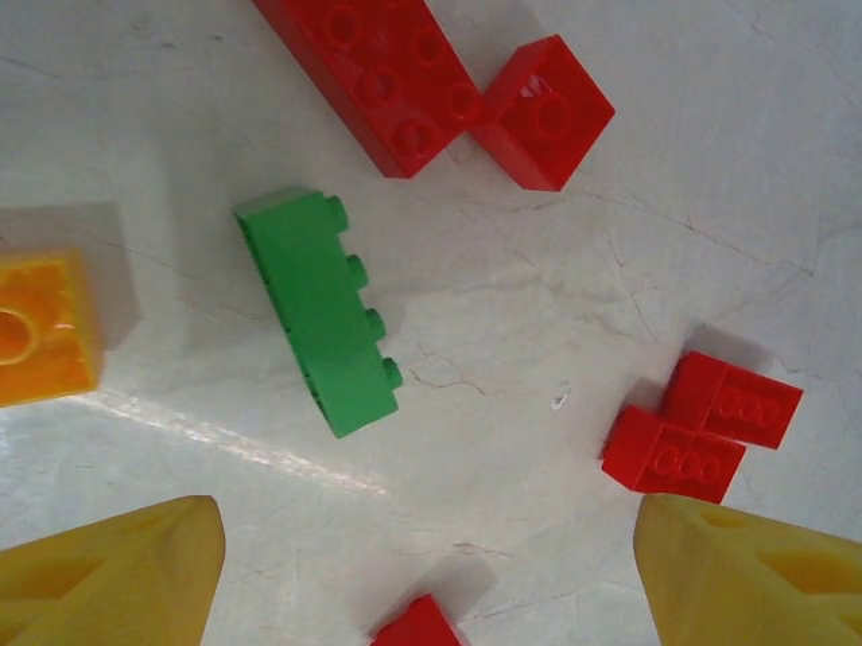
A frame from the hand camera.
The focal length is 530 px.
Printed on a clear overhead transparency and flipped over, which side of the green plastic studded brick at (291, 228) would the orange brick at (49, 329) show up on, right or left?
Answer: right
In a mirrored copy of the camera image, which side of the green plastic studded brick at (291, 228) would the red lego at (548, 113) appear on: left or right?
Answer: left
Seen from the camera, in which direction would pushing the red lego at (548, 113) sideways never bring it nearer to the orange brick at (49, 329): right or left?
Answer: right
